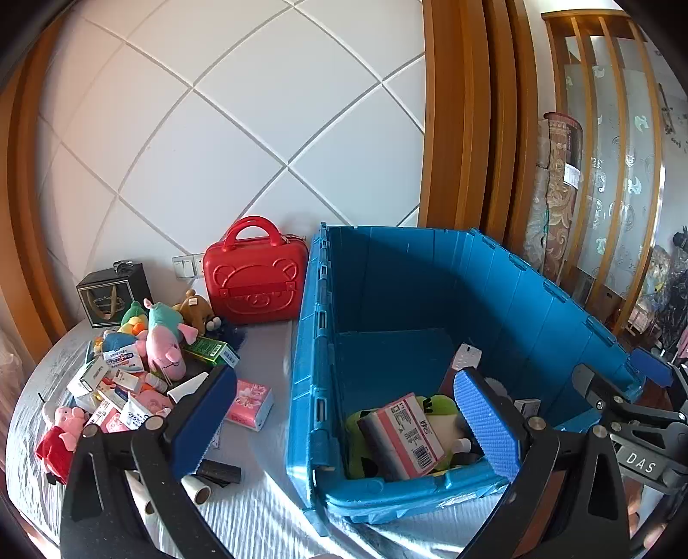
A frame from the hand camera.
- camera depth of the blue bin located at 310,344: 23.1 centimeters.
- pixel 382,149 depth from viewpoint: 76.5 centimeters.
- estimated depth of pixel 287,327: 73.3 centimeters.
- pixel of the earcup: Not found.
